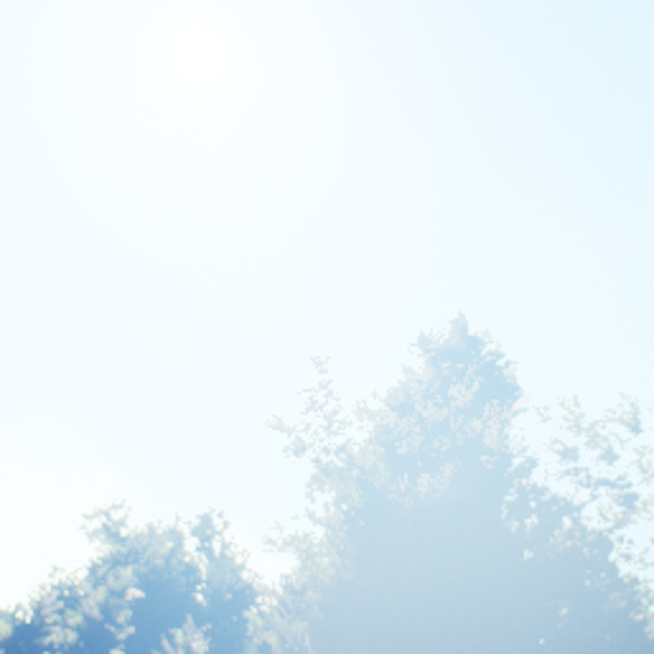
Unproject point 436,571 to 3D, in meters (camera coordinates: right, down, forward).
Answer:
(3.85, 8.46, 27.23)

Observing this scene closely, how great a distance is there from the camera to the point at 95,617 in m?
44.2

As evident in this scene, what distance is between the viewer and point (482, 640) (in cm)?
2631

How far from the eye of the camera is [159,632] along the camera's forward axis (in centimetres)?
6083

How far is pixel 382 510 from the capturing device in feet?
99.2

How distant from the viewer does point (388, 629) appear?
25963mm

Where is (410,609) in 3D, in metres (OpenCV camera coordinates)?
(3.00, 9.79, 27.32)

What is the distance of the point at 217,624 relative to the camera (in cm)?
5983

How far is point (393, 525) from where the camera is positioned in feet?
96.2

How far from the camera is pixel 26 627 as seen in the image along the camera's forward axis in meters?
44.1

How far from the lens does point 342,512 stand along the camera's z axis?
32.3 metres
